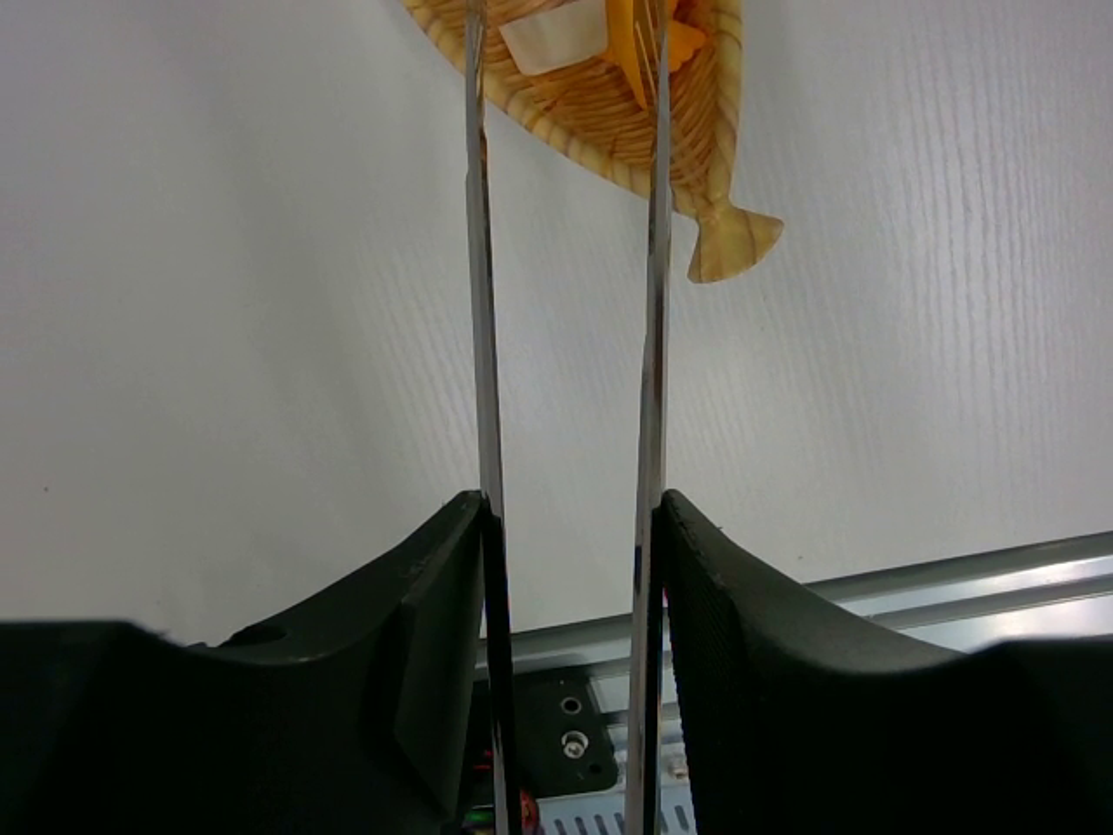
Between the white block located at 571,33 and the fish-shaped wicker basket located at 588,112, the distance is 24 mm.
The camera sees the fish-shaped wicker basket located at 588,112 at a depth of 228 mm.
